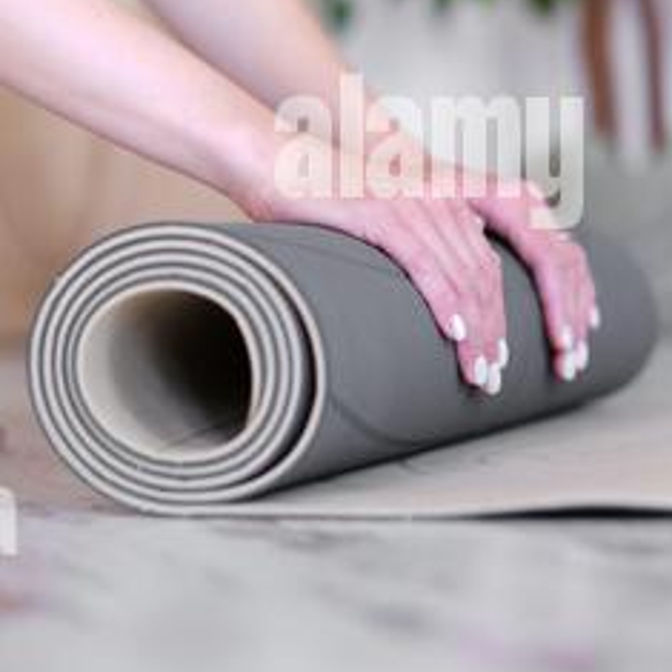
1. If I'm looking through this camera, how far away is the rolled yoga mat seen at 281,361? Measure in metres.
The rolled yoga mat seen at 281,361 is at a depth of 1.409 metres.
